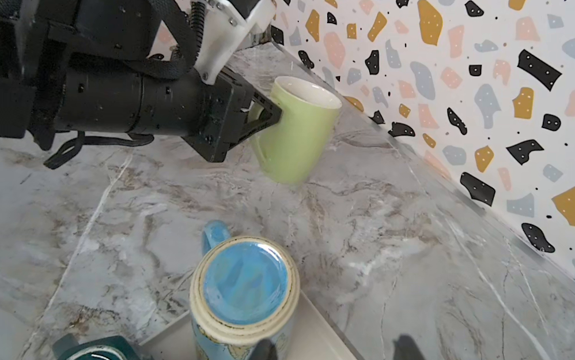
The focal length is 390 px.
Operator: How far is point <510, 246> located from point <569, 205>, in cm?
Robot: 8.9 centimeters
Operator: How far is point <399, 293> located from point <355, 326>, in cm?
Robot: 6.6 centimeters
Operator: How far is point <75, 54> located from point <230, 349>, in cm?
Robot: 21.3 centimeters
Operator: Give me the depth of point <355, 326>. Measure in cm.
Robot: 42.1 centimeters
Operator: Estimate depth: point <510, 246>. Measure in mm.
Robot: 502 millimeters
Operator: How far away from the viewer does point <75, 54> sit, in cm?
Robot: 25.7 centimeters
